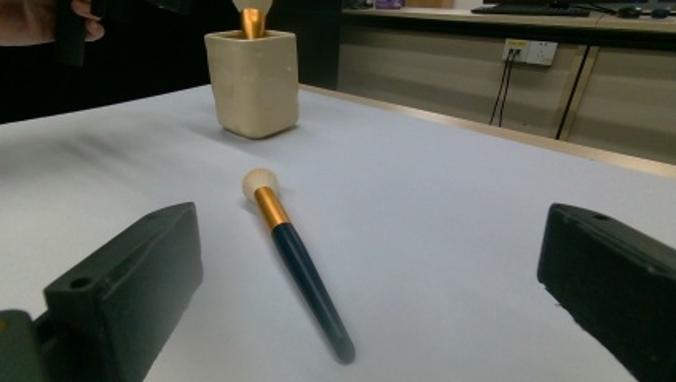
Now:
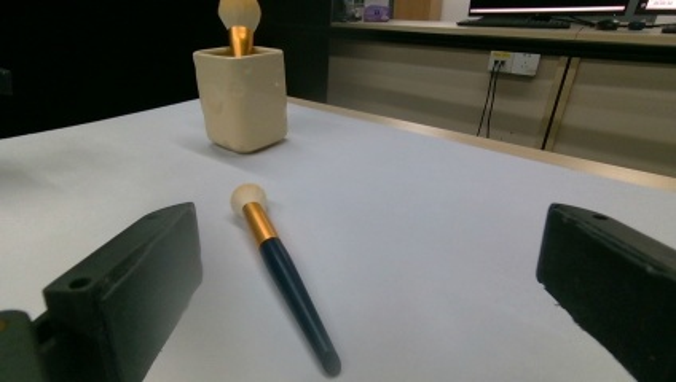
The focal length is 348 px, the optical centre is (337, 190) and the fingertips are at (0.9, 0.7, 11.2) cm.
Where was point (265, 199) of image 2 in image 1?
[277, 184]
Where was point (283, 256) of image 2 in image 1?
[296, 242]
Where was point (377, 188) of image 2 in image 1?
[389, 176]
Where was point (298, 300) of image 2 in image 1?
[311, 286]
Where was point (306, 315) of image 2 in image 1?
[320, 301]
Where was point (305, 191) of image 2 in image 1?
[317, 178]
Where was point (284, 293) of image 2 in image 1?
[297, 279]
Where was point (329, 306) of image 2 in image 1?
[341, 293]
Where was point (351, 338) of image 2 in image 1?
[364, 325]
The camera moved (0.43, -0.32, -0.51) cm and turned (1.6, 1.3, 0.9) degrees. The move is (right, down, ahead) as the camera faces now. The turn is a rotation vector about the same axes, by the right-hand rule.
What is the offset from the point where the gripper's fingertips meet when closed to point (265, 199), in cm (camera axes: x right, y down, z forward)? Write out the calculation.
Match in image 1: (277, 184)
Lens distortion: small
Corrected for the turn = (277, 184) rotated by (-1.6, -1.3, -0.9) degrees = (269, 195)
Disparity in x = 269 - 265 = 4 px, too small to triangulate
Depth by eye ≈ 28.7 cm
Right of the camera = (x - centre x) · depth / focal length = (265 - 337) · 28.7 / 348 = -5.9 cm
Down from the camera = (y - centre y) · depth / focal length = (199 - 190) · 28.7 / 348 = 0.7 cm
Offset = (right, down, depth) - fingertips = (-5.9, 0.7, 28.7) - (0.9, 0.7, 11.2) = (-6.8, 0.0, 17.5) cm
Would closing now pinch that exact spot? no
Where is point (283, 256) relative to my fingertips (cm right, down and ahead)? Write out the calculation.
Match in image 1: (296, 242)
Lens distortion: small
Corrected for the turn = (296, 242) rotated by (-1.6, -1.3, -0.9) degrees = (289, 253)
Disparity in x = 289 - 283 = 6 px, too small to triangulate
Depth by eye ≈ 21.9 cm
Right of the camera = (x - centre x) · depth / focal length = (283 - 337) · 21.9 / 348 = -3.4 cm
Down from the camera = (y - centre y) · depth / focal length = (256 - 190) · 21.9 / 348 = 4.2 cm
Offset = (right, down, depth) - fingertips = (-3.4, 4.2, 21.9) - (0.9, 0.7, 11.2) = (-4.3, 3.5, 10.7) cm
Would closing now pinch that exact spot? no
